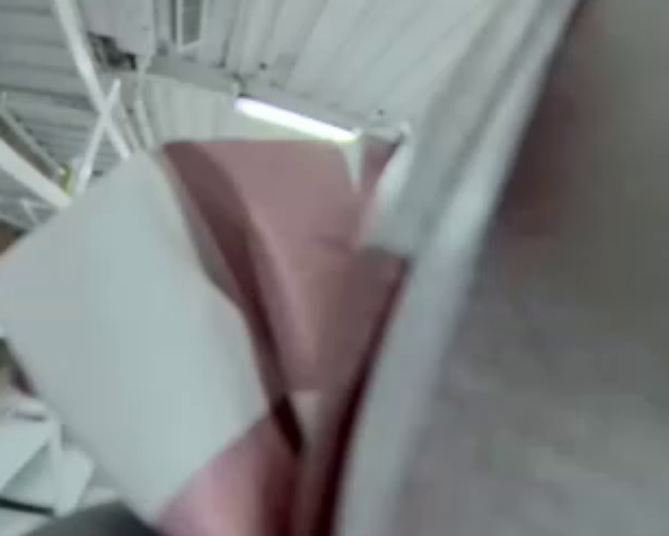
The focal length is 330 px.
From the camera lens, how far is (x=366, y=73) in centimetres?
224.7

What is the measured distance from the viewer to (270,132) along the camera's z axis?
132.10 inches

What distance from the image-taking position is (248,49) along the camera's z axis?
2139 millimetres

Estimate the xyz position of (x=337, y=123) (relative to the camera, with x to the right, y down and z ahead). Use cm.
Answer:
(0.1, -110.2, 243.7)

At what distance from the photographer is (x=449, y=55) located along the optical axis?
1.909 meters

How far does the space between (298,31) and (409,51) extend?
0.741m

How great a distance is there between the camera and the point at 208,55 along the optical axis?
7.464ft

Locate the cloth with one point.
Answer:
(248, 381)

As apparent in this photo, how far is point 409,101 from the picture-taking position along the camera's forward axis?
2.475 meters

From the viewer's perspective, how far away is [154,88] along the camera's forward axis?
271.5cm

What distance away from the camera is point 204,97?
284.6 centimetres

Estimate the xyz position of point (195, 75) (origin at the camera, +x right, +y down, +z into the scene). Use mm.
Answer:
(-1095, -1449, 2321)
